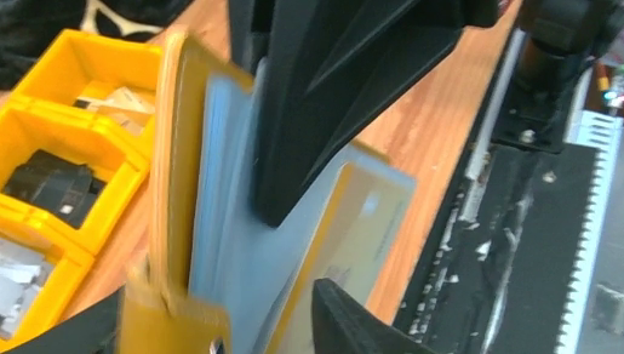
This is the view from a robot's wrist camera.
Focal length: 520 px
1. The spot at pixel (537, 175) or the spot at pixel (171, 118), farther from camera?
the spot at pixel (537, 175)
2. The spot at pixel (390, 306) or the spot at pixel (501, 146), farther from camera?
the spot at pixel (501, 146)
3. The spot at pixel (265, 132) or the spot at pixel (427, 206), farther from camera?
the spot at pixel (427, 206)
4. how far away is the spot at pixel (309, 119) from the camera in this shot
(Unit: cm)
13.8cm
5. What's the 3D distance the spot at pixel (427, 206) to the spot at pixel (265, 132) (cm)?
43.9cm
